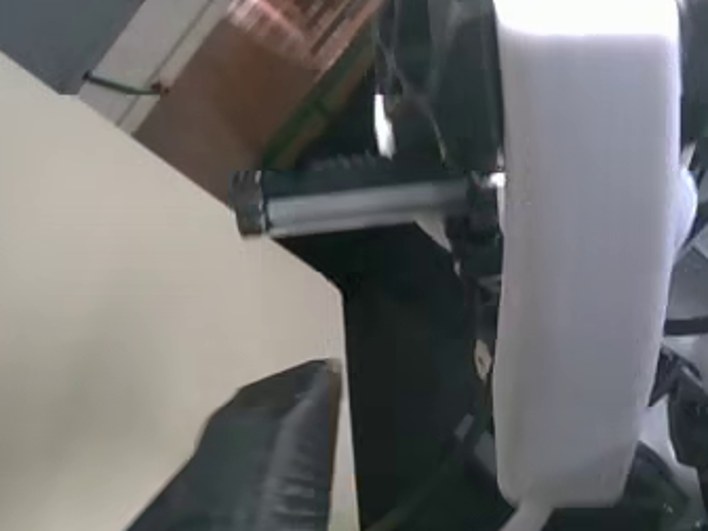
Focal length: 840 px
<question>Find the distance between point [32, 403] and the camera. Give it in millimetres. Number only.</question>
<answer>327</answer>
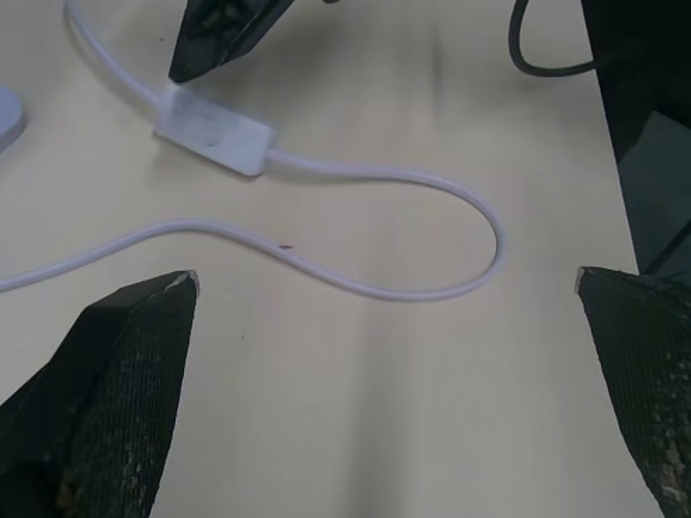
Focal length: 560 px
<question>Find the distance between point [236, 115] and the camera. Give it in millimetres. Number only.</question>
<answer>248</answer>
